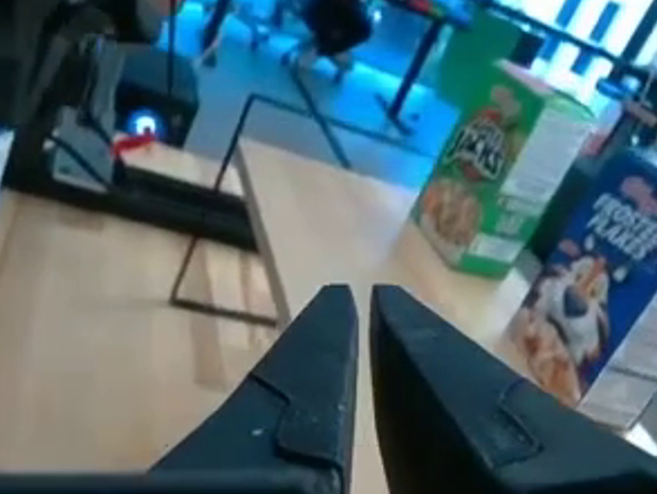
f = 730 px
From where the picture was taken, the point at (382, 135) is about 425.3 cm away.
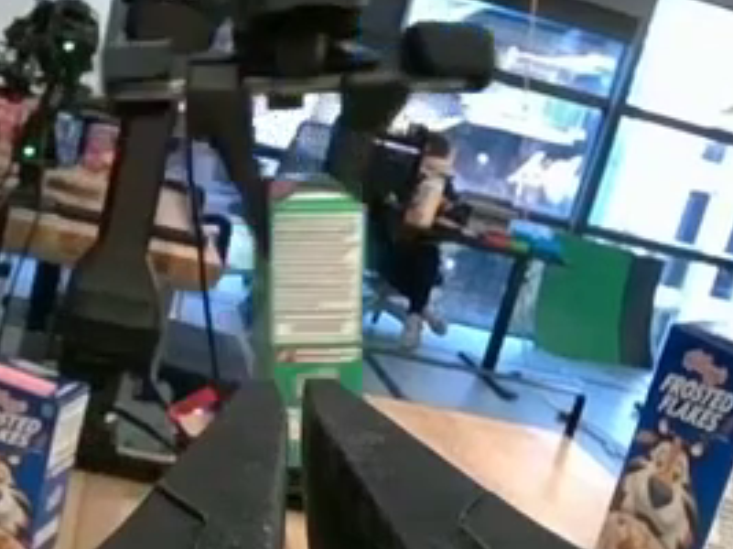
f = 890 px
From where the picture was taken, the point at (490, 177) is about 509.7 cm away.
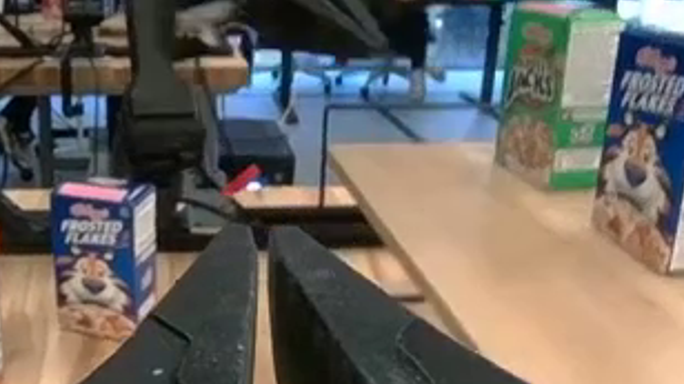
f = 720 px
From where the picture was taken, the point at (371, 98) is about 476.8 cm away.
